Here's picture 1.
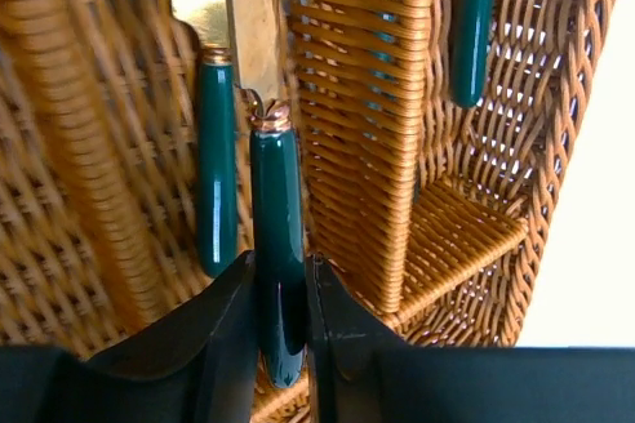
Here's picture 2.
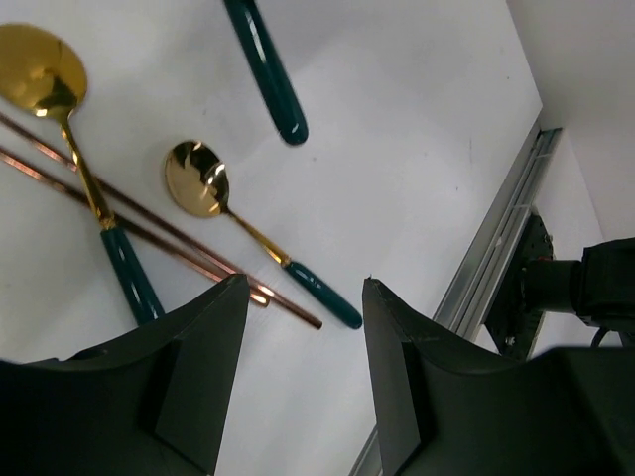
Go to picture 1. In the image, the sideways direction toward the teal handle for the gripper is right.
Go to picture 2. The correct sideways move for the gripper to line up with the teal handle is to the left.
